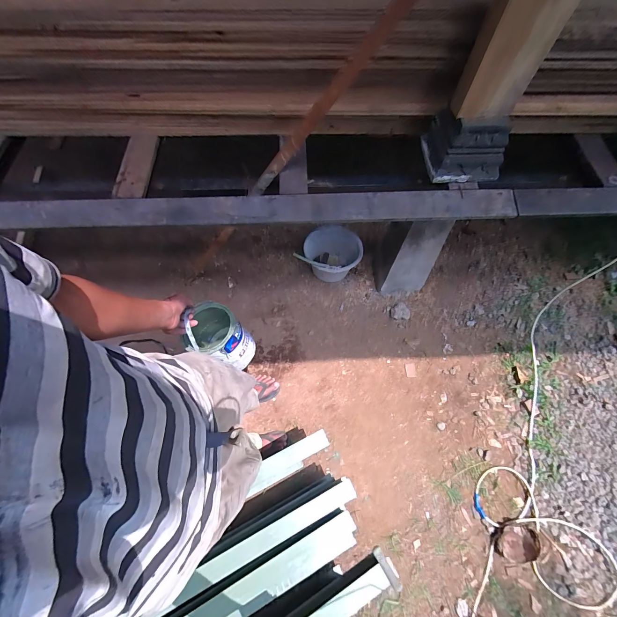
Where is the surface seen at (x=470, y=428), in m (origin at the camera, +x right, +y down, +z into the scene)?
(0.728, 0.539, 1.299)

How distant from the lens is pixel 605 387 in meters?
1.398

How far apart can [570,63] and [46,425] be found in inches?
54.15

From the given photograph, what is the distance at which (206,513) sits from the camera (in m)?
0.444

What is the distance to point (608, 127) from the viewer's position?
39.74 inches

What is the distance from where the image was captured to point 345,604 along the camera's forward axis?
76.6 cm

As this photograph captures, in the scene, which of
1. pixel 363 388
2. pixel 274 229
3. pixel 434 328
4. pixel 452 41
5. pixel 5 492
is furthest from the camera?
pixel 274 229

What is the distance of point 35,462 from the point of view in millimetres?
175

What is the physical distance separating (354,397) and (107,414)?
1199 millimetres

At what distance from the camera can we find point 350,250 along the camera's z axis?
1.491 metres

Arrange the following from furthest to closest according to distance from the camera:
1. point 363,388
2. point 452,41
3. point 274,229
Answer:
1. point 274,229
2. point 363,388
3. point 452,41

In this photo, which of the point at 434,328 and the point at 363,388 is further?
the point at 434,328

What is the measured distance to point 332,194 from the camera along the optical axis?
2.870ft

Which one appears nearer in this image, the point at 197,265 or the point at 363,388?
the point at 363,388

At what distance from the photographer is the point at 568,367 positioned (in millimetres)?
1437

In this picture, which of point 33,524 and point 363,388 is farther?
point 363,388

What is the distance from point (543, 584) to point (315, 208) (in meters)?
1.584

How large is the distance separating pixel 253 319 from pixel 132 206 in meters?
0.776

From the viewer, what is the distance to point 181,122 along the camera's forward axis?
3.032 ft

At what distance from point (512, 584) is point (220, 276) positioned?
5.886 ft

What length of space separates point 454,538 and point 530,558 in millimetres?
272

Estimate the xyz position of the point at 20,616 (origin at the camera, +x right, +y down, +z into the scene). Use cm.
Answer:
(-15.4, 16.5, 15.5)

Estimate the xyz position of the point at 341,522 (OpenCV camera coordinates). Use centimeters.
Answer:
(9.6, 61.5, 83.3)
